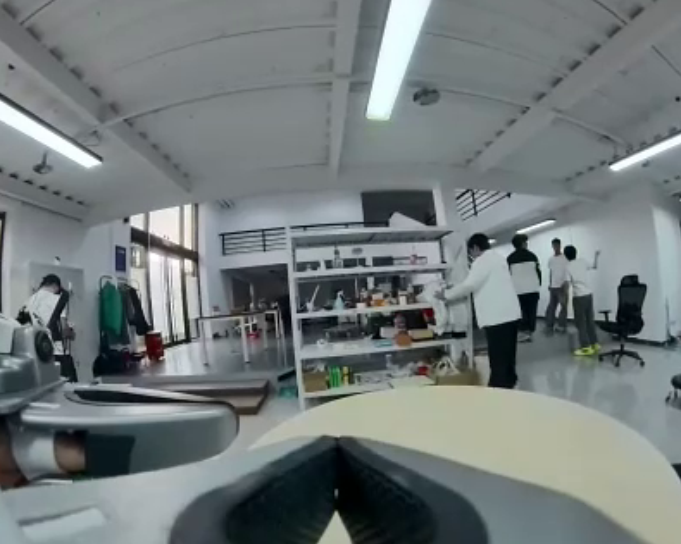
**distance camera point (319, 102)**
Maybe 217cm.

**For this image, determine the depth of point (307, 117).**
That's 238cm.

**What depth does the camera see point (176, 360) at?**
About 385cm from the camera.

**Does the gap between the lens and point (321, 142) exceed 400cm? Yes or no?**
no

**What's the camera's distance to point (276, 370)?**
Estimated at 317cm.

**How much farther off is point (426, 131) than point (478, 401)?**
Around 193cm deeper.

